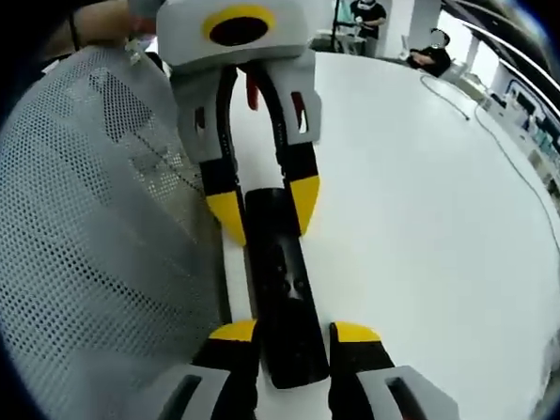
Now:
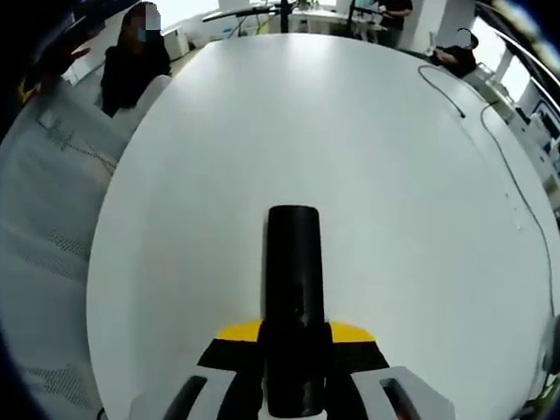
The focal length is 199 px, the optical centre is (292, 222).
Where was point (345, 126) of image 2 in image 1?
[419, 135]
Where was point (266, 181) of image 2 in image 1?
[403, 174]
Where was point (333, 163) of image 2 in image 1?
[429, 161]
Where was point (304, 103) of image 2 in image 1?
[384, 116]
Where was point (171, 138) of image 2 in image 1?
hidden
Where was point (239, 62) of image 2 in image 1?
hidden
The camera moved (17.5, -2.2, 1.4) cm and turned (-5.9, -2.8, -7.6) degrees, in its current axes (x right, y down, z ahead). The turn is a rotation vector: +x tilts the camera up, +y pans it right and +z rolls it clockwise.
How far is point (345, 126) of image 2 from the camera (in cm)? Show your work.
Match in image 1: (419, 135)
Lens distortion: too large to triangulate
Depth ≈ 21.4 cm
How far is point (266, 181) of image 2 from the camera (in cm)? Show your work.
Match in image 1: (403, 174)
Lens distortion: too large to triangulate
Depth ≈ 17.9 cm
